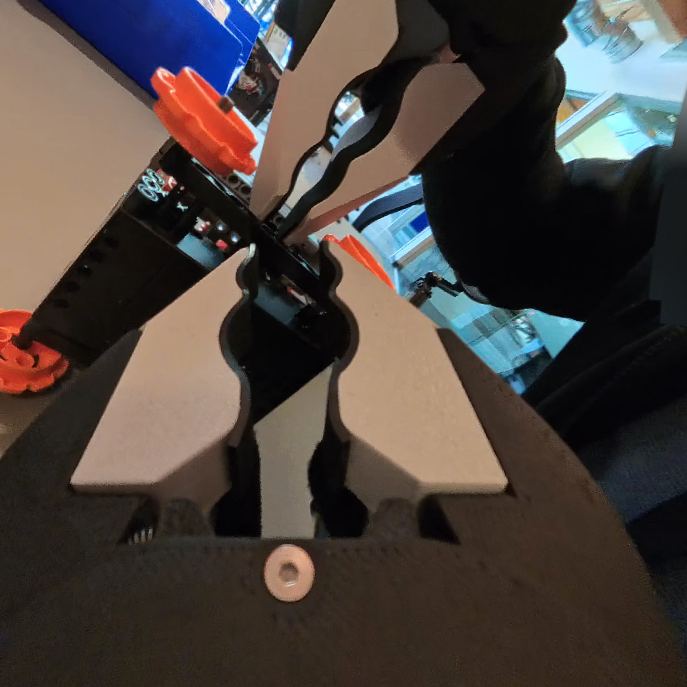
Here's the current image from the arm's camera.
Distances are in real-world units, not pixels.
The straight-line distance between the point at (447, 79) and the point at (649, 461) is 8.1 inches.
The range from the camera to the point at (649, 461) is 9.1 inches.
Measured from the camera, the point at (298, 433) is 11.1 inches away.
The point at (592, 680) lies at a distance from the point at (434, 47) of about 7.1 inches.
